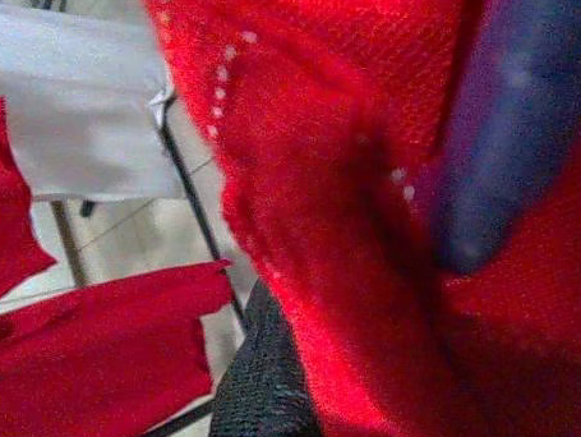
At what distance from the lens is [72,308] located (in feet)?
2.180

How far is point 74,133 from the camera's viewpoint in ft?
2.990

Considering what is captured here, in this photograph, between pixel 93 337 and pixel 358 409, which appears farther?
pixel 93 337

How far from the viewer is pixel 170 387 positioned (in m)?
0.845

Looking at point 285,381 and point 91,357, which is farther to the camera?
point 91,357

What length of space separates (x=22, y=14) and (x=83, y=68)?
0.402ft

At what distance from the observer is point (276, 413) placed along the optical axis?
0.061 meters

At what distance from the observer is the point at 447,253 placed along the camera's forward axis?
0.184 feet

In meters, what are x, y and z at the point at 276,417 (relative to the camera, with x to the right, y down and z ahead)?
(-0.002, 0.024, 0.061)

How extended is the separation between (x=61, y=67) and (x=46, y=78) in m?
0.032

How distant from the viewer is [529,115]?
2.05 inches

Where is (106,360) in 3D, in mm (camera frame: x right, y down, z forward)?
(-268, 208, 746)

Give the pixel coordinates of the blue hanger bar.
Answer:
(517, 99)

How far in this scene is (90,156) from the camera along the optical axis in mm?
932

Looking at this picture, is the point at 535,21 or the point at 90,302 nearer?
the point at 535,21

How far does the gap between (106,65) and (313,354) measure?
3.192 ft

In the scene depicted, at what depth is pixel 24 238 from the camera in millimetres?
753

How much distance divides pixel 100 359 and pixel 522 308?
30.20 inches
